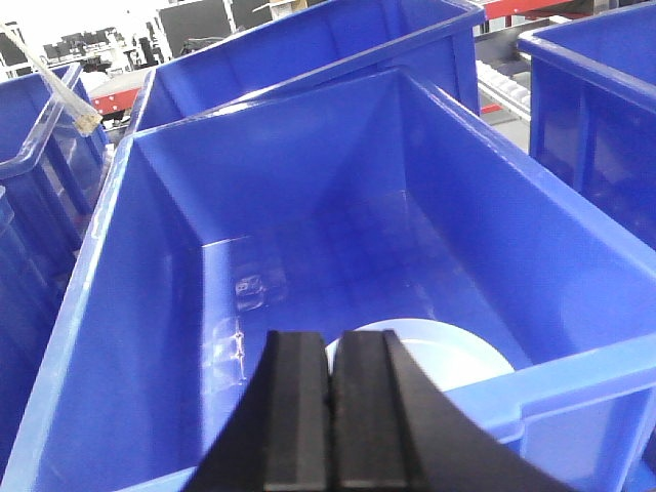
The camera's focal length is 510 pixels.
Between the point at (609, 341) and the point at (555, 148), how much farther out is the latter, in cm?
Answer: 31.6
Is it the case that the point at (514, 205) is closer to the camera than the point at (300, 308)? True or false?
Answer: true
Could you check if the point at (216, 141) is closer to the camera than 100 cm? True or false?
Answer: true
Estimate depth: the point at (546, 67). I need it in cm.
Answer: 60.1
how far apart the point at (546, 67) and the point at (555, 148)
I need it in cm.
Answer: 9.8
